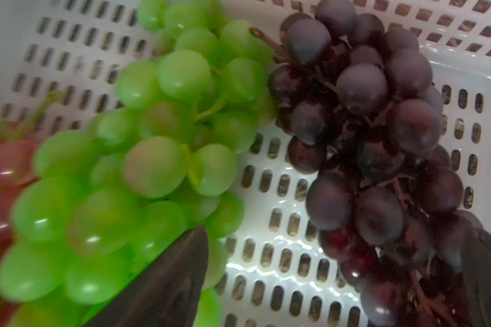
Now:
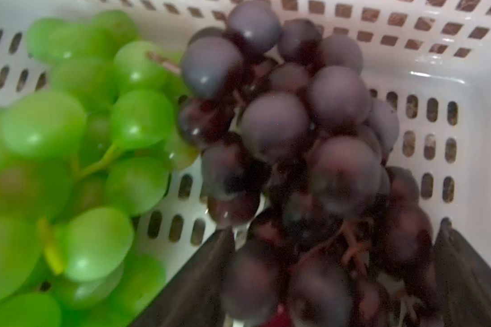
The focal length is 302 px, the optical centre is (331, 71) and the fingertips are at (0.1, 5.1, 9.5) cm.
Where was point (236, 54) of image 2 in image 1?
[328, 34]
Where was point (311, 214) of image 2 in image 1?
[380, 158]
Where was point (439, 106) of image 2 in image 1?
[468, 96]
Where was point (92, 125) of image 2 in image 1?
[209, 81]
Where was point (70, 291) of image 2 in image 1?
[192, 205]
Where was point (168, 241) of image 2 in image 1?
[241, 186]
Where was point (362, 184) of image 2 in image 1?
[428, 136]
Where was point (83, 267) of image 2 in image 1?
[209, 184]
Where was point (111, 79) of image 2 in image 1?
[218, 48]
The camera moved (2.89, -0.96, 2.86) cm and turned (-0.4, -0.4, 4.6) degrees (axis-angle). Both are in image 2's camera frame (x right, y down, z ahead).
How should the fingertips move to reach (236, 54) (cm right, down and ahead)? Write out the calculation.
Match in image 1: (328, 34)
Lens distortion: small
Corrected for the turn = (328, 34) rotated by (0.4, 0.4, -4.6) degrees = (327, 32)
Shift in x = 327 - 236 = 91 px
Pixels from centre = 327 - 331 = -4 px
Depth = (focal length * move right - pixels from centre * move ahead) / shift = (302 * 2.89 - (-4) * 2.86) / 91 = (872.78 - (-11.44)) / 91 = 884.22 / 91 = 9.7 cm
Right of the camera = (x - centre x) * depth / focal length = (236 - 331) * 9.7 / 302 = -3.1 cm
Down from the camera = (y - centre y) * depth / focal length = (54 - 71) * 9.7 / 302 = -0.5 cm
From the fingertips = (right, down, depth) - fingertips = (-3.1, -0.5, 9.7) - (0.1, 5.1, 9.5) = (-3.2, -5.6, 0.2) cm
If I closed now, would that point be between the fingertips? no
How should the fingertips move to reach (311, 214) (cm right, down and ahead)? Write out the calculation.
Match in image 1: (380, 158)
Lens distortion: small
Corrected for the turn = (380, 158) rotated by (0.4, 0.4, -4.6) degrees = (389, 152)
Shift in x = 389 - 311 = 78 px
Pixels from centre = 389 - 331 = 58 px
Depth = (focal length * move right - pixels from centre * move ahead) / shift = (302 * 2.89 - 58 * 2.86) / 78 = (872.78 - 165.88) / 78 = 706.9 / 78 = 9.1 cm
Right of the camera ≈ -0.6 cm
Down from the camera ≈ 4.0 cm
From the fingertips = (right, down, depth) - fingertips = (-0.6, 4.0, 9.1) - (0.1, 5.1, 9.5) = (-0.7, -1.1, -0.4) cm
If I closed now, would that point be between the fingertips? maybe
